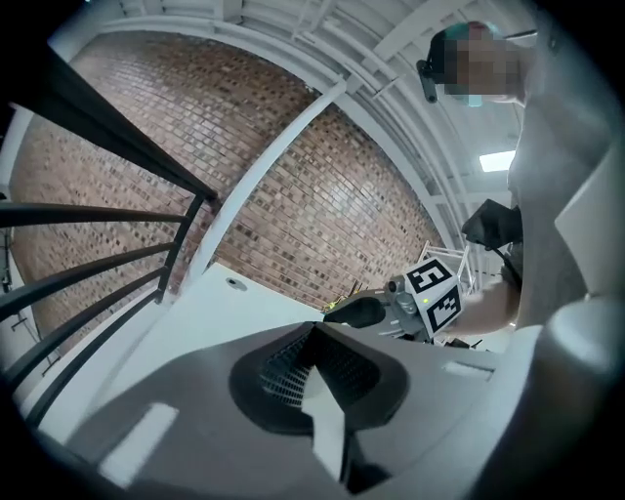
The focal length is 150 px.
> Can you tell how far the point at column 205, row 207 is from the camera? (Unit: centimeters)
89.7 cm
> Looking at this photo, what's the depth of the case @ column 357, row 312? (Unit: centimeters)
24.1 cm
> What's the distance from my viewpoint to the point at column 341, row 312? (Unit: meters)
0.236 m
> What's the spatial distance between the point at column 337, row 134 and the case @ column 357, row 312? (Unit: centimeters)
149.2 cm
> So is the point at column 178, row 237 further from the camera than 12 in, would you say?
yes
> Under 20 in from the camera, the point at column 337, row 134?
no
